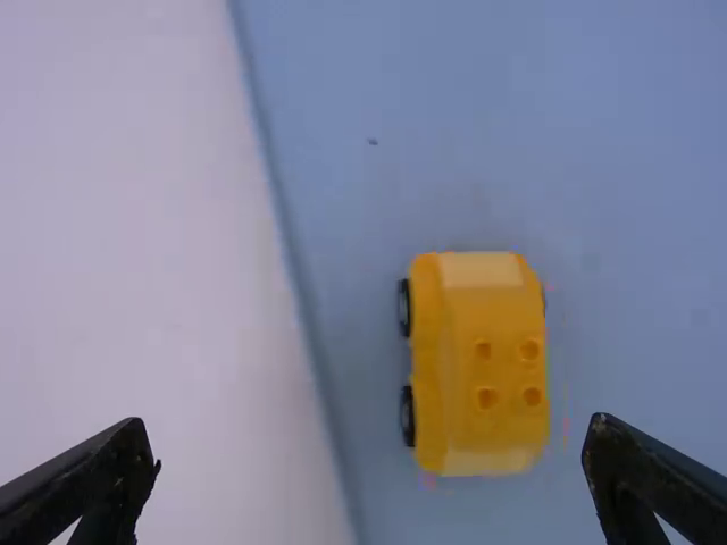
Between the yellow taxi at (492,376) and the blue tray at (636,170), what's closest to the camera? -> For the yellow taxi at (492,376) versus the blue tray at (636,170), closer to the camera is the yellow taxi.
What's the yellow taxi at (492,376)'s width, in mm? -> A grasp on the yellow taxi at (492,376) requires a jaw opening of about 54 mm.
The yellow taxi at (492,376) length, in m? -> Lengthwise, the yellow taxi at (492,376) comes in at around 0.089 m.
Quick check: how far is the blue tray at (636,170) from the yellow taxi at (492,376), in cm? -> Straight-line distance, the blue tray at (636,170) to the yellow taxi at (492,376): 15.3 cm.
